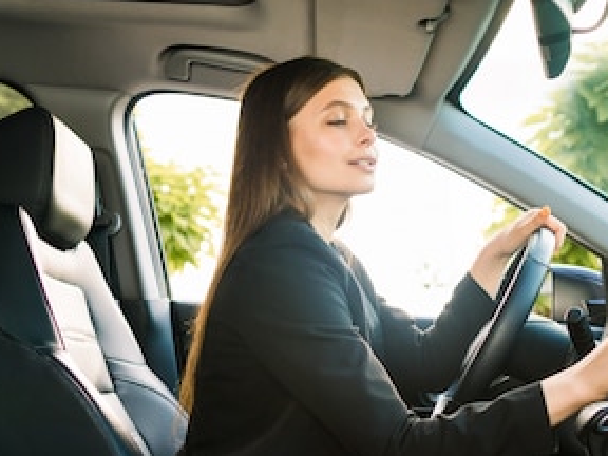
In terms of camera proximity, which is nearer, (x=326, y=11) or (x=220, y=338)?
(x=220, y=338)

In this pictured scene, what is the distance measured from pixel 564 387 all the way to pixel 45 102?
2199mm

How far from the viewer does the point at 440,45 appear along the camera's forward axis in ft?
7.79

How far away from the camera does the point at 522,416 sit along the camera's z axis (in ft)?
3.82

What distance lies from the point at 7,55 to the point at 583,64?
5.39 ft

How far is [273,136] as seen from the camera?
1.68 metres

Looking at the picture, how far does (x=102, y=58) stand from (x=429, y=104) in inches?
37.6

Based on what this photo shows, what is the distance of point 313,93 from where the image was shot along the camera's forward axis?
1694mm

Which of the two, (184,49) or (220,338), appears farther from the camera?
(184,49)

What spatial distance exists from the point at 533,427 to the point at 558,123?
1.32 meters

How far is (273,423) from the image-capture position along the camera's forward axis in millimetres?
1387

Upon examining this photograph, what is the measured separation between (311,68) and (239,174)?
0.79ft

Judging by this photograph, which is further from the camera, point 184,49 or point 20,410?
point 184,49

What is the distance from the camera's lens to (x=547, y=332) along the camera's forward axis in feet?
6.63

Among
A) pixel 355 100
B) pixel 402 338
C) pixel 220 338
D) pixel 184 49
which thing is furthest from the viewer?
pixel 184 49

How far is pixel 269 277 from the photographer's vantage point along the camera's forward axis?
137 cm

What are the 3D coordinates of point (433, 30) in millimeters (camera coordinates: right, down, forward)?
(326, -493, 2327)

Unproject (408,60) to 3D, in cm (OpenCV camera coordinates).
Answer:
(28, -44, 245)

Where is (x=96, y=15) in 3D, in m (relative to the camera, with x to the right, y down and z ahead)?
(-0.55, -0.56, 2.59)

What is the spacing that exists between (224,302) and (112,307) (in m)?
0.87

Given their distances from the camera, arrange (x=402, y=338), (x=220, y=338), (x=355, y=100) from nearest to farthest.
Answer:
1. (x=220, y=338)
2. (x=355, y=100)
3. (x=402, y=338)

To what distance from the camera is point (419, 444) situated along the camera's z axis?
1208 millimetres

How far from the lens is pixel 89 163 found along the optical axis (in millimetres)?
2103
